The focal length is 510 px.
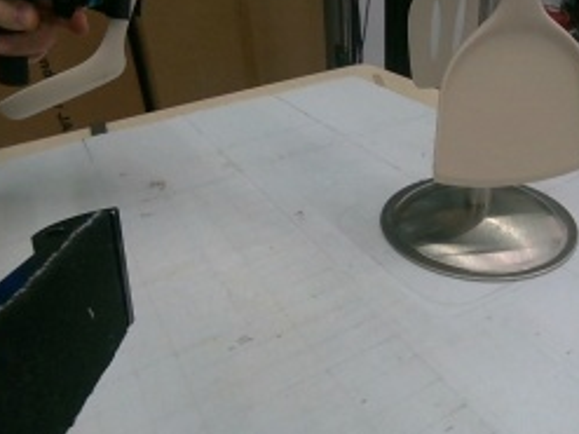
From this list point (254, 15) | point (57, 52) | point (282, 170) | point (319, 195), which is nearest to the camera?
point (319, 195)

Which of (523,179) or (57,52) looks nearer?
(523,179)

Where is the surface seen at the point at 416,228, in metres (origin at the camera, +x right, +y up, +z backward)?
(0.098, -0.009, -0.388)

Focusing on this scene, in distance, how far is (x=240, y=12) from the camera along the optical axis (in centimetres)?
191.6

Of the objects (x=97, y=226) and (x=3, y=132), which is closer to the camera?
(x=97, y=226)

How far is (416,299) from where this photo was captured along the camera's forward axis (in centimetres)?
33.0

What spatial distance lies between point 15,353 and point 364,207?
382 millimetres

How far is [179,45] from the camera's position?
187.5 cm

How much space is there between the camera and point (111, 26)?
0.362 meters

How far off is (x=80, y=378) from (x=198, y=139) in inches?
20.98

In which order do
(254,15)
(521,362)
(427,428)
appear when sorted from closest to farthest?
(427,428) → (521,362) → (254,15)

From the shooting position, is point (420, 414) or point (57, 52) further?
point (57, 52)

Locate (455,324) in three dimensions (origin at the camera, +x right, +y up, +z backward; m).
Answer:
(0.101, -0.065, -0.306)

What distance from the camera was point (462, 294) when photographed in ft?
1.079

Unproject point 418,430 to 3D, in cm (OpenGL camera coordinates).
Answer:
(6.4, -10.5, -25.0)

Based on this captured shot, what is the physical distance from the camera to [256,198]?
1.517 ft

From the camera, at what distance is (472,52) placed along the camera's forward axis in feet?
0.950

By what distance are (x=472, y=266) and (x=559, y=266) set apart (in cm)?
6.0

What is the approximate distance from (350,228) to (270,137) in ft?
0.703

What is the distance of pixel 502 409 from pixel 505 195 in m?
0.207

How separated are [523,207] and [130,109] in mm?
1825

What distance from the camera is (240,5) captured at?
190.7 centimetres

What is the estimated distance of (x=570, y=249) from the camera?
0.348 m
